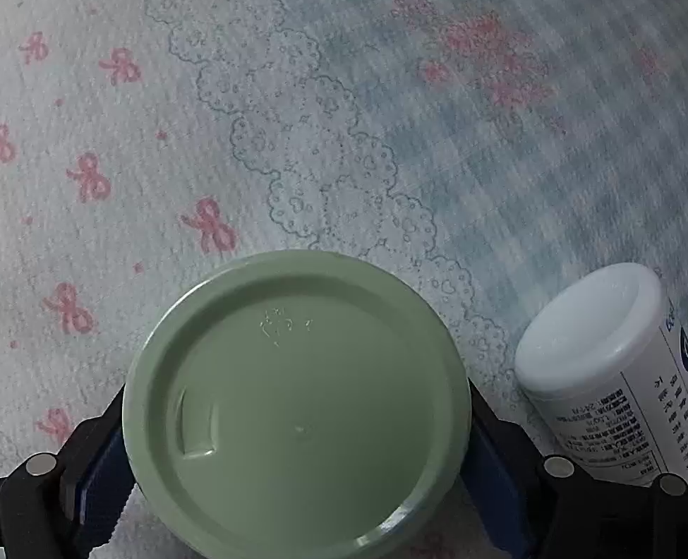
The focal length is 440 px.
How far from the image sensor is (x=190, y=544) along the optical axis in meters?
0.069

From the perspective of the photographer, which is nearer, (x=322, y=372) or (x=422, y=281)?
(x=322, y=372)

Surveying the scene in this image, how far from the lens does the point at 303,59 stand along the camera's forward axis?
118 millimetres

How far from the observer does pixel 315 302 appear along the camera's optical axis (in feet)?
0.261

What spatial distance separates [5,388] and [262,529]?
87 mm

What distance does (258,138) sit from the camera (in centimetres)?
11.4

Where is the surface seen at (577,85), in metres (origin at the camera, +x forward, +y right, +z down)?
(0.133, 0.088, -0.070)

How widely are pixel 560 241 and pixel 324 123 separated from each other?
8.1cm

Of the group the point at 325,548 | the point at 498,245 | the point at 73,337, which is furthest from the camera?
the point at 498,245

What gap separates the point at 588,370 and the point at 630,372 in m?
0.011

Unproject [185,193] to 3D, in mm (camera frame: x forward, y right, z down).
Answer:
(109, -42, -23)

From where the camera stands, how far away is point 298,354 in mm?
78

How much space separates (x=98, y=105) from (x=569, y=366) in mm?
146

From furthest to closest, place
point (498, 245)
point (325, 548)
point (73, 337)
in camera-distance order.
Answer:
point (498, 245) > point (73, 337) > point (325, 548)

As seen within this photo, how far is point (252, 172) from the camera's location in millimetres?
113

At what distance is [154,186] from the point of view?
10.8cm

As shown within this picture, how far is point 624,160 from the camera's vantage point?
133mm

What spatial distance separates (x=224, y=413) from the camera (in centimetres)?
7.5

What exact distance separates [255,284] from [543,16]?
15.2 cm

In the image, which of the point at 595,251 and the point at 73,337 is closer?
the point at 73,337

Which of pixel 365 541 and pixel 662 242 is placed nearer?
pixel 365 541

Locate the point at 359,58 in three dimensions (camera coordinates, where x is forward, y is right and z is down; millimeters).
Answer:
(121, 6, -67)
